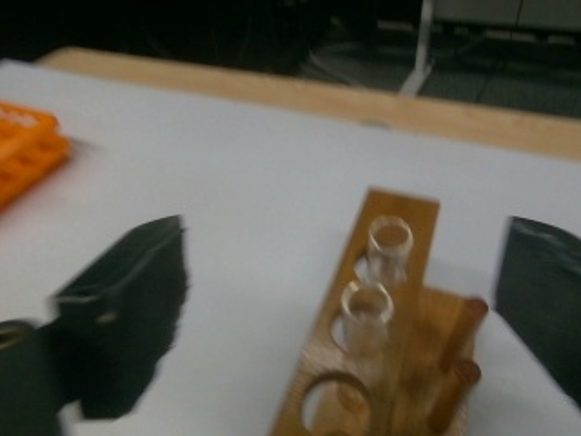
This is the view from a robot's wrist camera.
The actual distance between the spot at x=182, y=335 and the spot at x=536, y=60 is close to 193.9 centimetres.
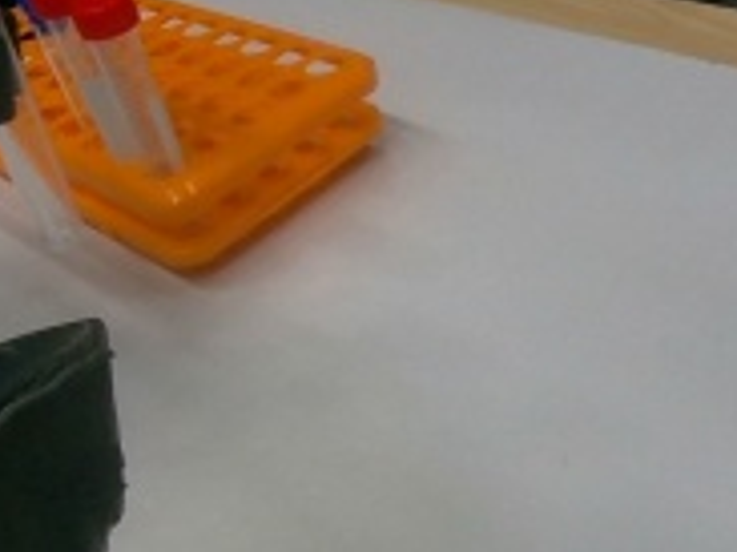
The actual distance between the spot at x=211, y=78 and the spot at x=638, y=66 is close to 20.9 centimetres.
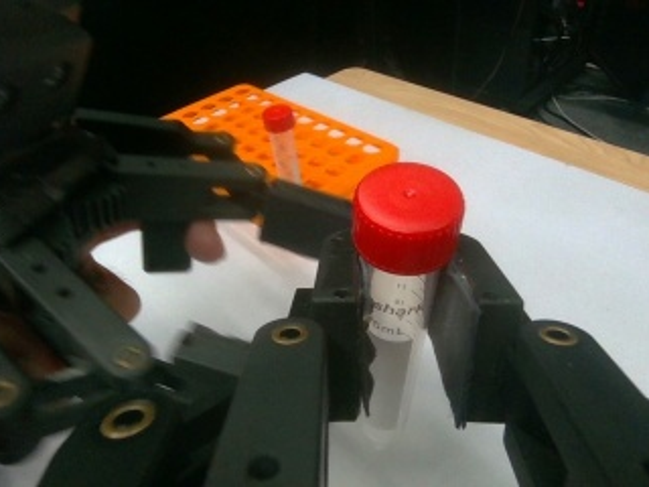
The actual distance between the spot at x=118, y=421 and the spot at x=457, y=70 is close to 167.9 centimetres.
